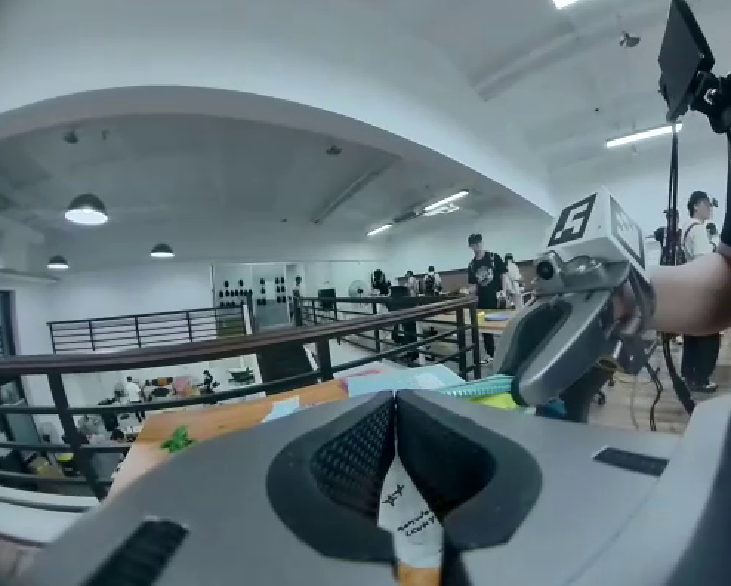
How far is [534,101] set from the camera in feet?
6.037

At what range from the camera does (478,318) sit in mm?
1959

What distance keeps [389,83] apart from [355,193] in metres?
3.278

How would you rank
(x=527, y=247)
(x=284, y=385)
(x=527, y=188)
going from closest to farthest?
(x=284, y=385), (x=527, y=188), (x=527, y=247)

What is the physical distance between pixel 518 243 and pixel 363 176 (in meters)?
3.704

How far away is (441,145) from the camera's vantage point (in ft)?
4.807

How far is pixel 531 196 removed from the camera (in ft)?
8.016

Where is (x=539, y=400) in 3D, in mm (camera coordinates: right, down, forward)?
(108, 70, 111)

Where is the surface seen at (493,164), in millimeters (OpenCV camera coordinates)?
(1322, -1348, 1907)

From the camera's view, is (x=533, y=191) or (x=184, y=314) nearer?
(x=533, y=191)

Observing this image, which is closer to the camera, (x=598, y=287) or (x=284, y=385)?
(x=598, y=287)

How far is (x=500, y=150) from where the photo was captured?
204.7cm

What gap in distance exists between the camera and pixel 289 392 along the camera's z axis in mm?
856

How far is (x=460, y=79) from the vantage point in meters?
1.741

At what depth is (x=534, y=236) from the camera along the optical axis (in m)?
4.005

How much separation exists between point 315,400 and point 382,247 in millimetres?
5489

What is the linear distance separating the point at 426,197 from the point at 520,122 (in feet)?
9.460

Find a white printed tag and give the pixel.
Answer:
[412, 529]
